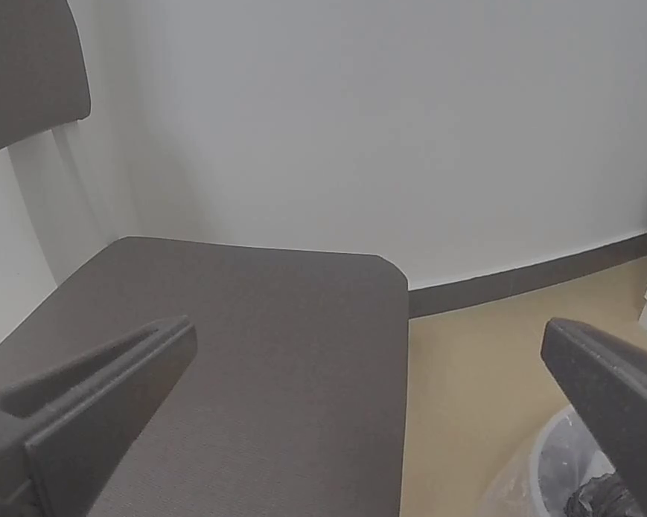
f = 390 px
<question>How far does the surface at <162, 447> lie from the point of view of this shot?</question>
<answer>About 10.4 inches</answer>
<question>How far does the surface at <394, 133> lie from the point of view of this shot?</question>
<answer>About 26.2 inches</answer>
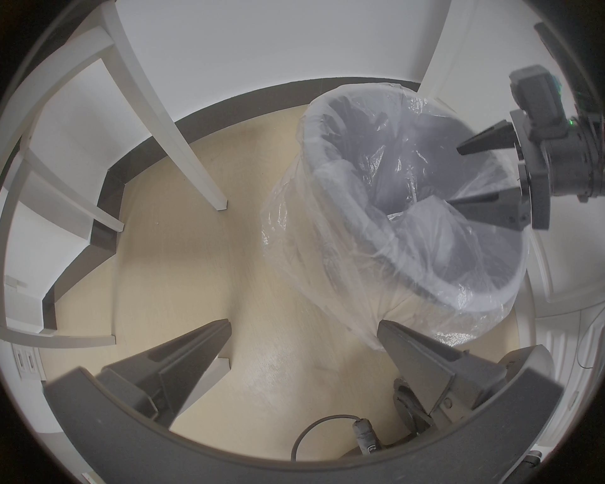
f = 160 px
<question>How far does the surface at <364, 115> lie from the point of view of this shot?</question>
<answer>About 5.2 inches</answer>
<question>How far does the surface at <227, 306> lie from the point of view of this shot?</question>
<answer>About 11.1 inches</answer>
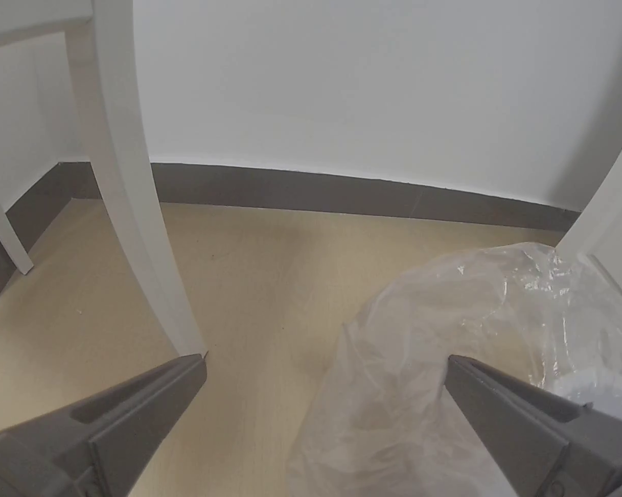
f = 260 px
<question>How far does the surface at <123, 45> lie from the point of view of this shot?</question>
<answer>About 3.4 inches</answer>
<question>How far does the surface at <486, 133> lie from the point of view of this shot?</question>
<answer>About 18.1 inches</answer>
